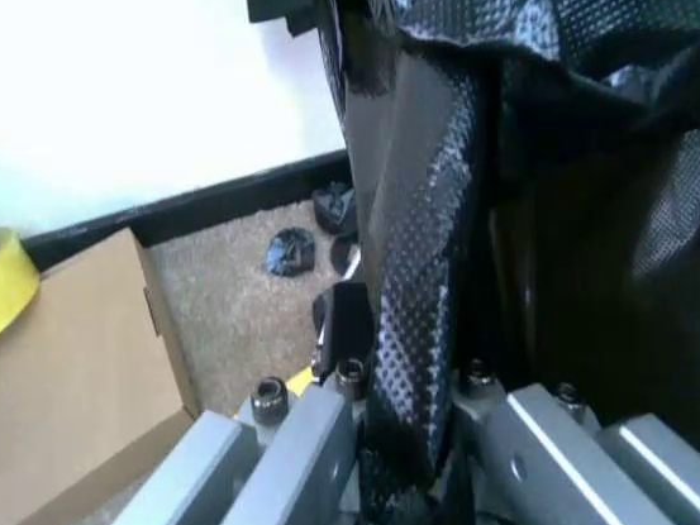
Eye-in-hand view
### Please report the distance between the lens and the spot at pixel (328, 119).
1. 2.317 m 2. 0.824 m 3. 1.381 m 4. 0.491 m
4.

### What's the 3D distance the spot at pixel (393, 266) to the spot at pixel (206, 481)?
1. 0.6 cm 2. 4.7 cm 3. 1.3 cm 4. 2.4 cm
2.

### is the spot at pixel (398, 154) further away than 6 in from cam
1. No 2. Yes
1.

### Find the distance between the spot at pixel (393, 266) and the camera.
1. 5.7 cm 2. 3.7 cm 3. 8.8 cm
3.

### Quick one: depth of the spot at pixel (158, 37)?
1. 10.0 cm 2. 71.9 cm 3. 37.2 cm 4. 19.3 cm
3.

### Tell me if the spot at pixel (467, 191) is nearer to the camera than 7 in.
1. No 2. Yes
2.

